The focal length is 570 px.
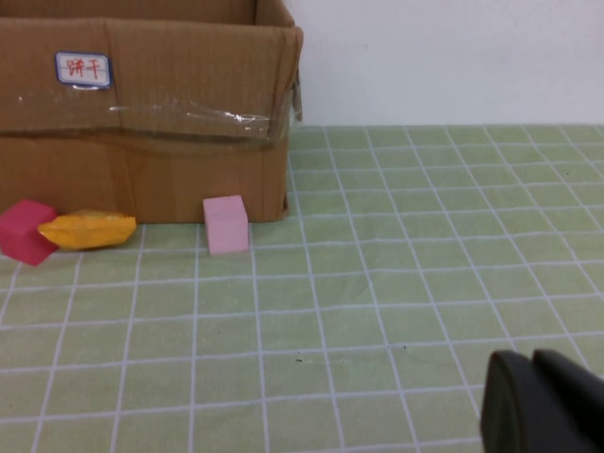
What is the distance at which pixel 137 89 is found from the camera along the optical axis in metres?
0.438

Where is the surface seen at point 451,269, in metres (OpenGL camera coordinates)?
(0.138, -0.028, -0.524)

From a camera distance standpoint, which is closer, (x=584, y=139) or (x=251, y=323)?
(x=251, y=323)

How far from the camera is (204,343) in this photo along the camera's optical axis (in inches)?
17.27

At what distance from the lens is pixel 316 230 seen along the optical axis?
552mm

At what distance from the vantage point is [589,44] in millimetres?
698

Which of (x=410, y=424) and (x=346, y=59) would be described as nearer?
(x=410, y=424)

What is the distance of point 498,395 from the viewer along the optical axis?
0.107 meters

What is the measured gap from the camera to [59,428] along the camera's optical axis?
379mm

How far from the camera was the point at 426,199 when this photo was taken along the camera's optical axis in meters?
0.605

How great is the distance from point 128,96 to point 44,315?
182 mm

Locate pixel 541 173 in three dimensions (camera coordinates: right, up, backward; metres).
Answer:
(0.276, 0.075, -0.661)

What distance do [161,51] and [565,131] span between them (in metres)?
0.546

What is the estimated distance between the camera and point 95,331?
44.0 centimetres

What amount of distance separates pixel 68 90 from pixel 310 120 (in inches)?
13.67

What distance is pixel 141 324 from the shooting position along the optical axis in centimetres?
44.9

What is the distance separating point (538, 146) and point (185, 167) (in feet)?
1.465

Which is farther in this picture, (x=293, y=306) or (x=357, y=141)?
(x=357, y=141)

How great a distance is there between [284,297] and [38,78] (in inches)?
9.84

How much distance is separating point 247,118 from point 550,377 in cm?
40.2

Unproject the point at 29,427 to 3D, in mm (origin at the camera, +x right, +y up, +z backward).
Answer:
(-177, -123, -378)
